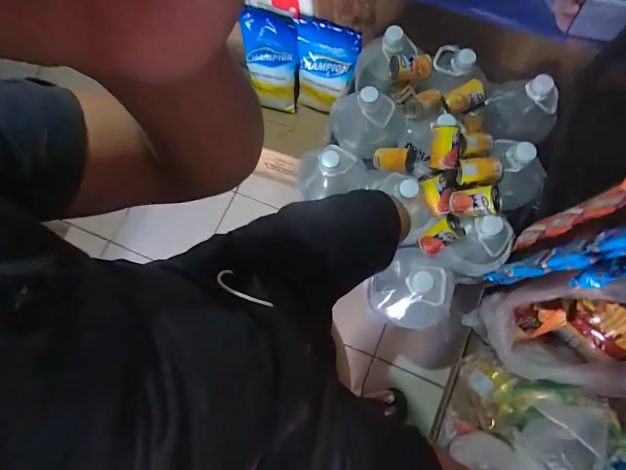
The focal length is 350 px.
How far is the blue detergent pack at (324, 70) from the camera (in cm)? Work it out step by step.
Edges: (326, 20), (326, 112)
Real size ≈ 27.8 cm
Size in pixels = 112 - 20 = 92 px
Distance from the camera = focal length × real size / size in pixels = 350 × 27.8 / 92 = 105.8 cm
